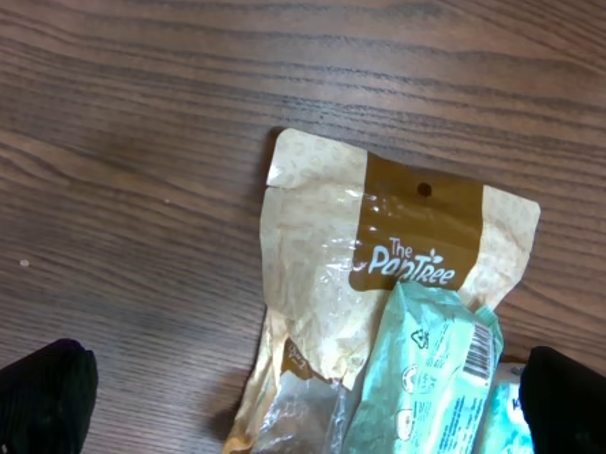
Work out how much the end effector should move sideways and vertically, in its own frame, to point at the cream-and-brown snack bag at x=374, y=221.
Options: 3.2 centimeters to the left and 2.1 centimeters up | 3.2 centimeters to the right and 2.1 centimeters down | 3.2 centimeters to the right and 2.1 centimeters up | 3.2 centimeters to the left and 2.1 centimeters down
3.2 centimeters to the right and 2.1 centimeters down
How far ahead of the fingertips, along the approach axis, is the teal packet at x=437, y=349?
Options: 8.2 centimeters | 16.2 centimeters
8.2 centimeters
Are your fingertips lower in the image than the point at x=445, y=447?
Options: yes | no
no
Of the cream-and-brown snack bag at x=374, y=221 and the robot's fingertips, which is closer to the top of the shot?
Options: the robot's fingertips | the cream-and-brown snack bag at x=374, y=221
the cream-and-brown snack bag at x=374, y=221
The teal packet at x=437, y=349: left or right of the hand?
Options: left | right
right
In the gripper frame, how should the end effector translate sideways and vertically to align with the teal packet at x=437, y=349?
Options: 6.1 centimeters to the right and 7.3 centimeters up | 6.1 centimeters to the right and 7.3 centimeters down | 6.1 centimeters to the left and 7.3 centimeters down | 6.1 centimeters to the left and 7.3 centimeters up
6.1 centimeters to the right and 7.3 centimeters down
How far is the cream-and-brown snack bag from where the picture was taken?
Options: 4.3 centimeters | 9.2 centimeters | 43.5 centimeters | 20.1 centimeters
20.1 centimeters
